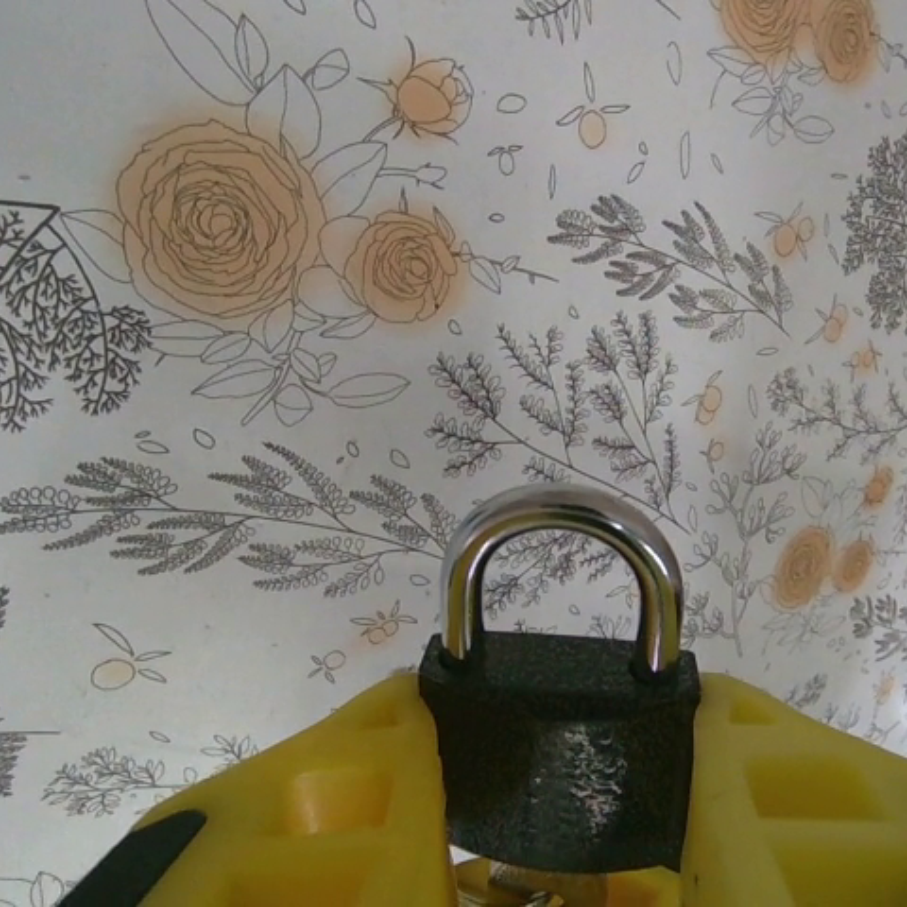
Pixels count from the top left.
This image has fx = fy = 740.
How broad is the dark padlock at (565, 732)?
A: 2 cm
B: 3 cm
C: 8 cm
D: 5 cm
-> B: 3 cm
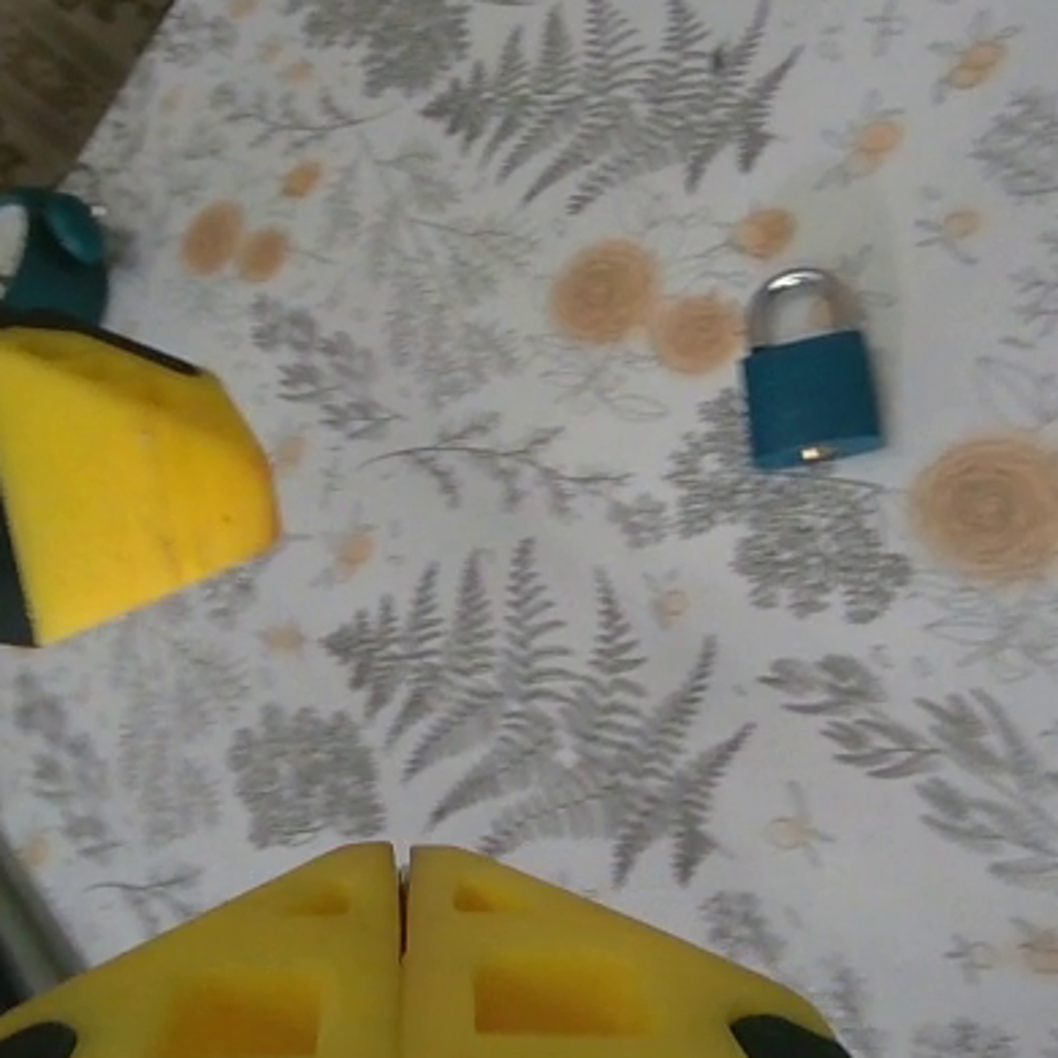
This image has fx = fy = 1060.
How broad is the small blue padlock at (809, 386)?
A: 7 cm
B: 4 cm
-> B: 4 cm
